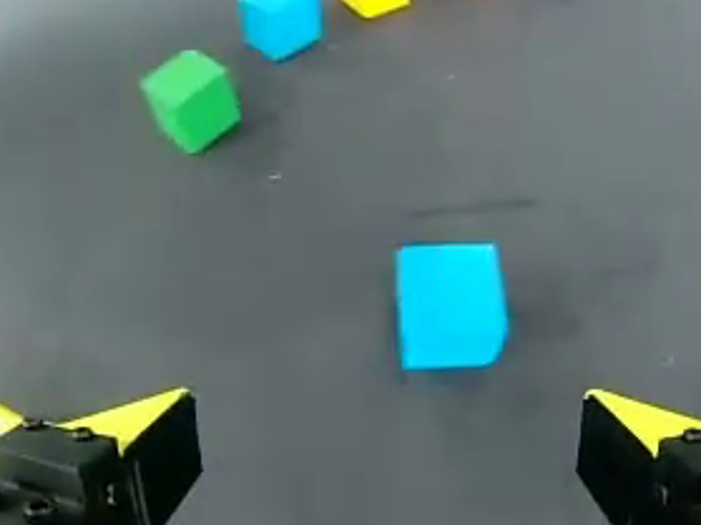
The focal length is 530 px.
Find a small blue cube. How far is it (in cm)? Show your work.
Location: (451, 282)
Edge pixels: (453, 244), (453, 368)
Apparent size = 368 − 244 = 124 px
True size ≈ 3.9 cm
Depth = focal length × true size ÷ apparent size = 530 × 3.9 ÷ 124 = 16.7 cm
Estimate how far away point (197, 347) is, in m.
0.172
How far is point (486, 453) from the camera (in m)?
0.154
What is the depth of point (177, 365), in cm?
16.7
